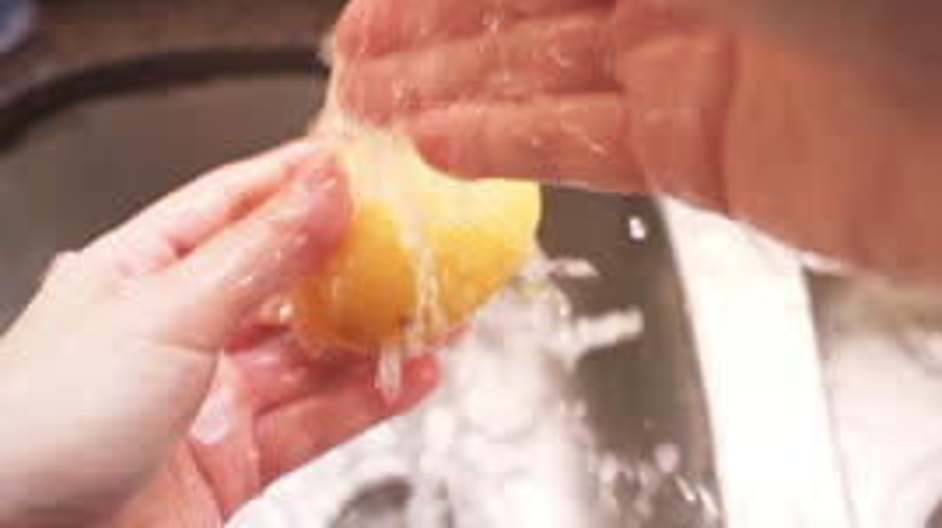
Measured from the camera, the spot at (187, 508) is 35 cm away.
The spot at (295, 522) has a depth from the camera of 44 cm.
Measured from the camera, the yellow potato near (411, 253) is 33 cm away.
